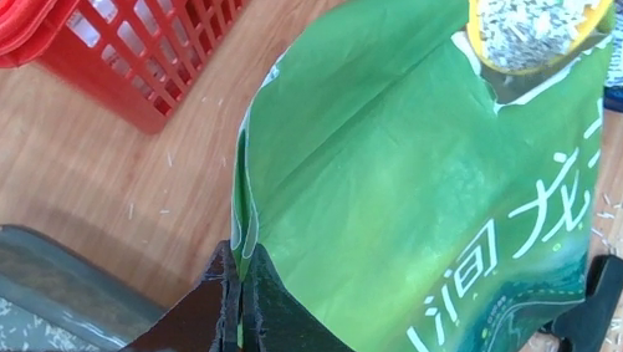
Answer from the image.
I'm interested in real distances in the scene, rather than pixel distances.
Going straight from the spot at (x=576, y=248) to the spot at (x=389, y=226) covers 4.2 inches.
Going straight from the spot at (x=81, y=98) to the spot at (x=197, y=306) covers 15.2 inches.
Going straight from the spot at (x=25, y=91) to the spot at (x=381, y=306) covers 15.0 inches.
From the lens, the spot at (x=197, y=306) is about 3.7 inches away.
